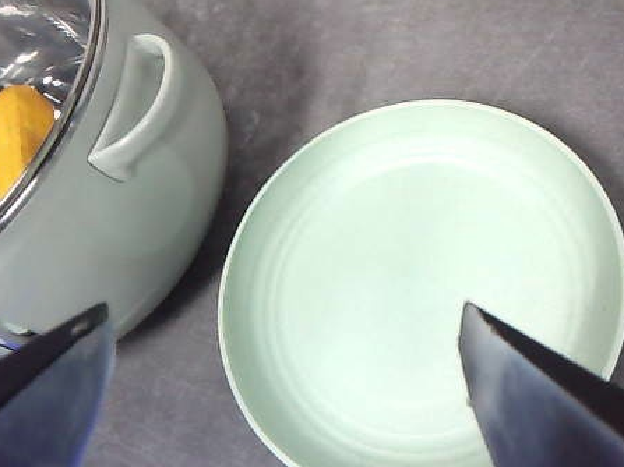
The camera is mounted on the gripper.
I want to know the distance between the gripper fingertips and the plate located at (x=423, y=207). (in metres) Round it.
0.22
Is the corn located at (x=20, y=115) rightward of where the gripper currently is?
no
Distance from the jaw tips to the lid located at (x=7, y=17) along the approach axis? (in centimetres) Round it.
30
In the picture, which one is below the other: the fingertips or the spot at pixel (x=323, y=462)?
the spot at pixel (x=323, y=462)
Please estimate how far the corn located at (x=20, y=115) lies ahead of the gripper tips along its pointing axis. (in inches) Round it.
11
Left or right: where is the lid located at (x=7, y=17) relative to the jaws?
left
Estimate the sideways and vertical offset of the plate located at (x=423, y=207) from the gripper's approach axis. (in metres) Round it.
right 0.07, down 0.05
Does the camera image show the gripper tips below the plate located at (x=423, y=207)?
yes
